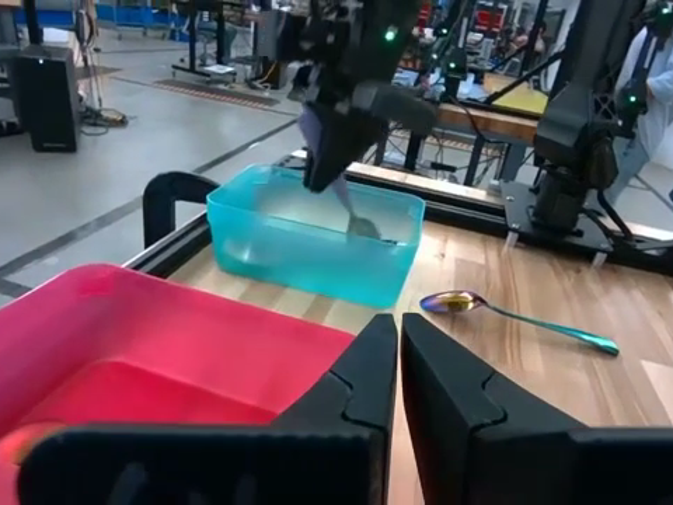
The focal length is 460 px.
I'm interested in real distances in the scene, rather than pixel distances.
| distance point x=345, y=310 to point x=145, y=39 | 690cm. |
| distance point x=204, y=128 to point x=258, y=153 | 71cm. |
| distance point x=394, y=472 to point x=372, y=352 | 20cm. |
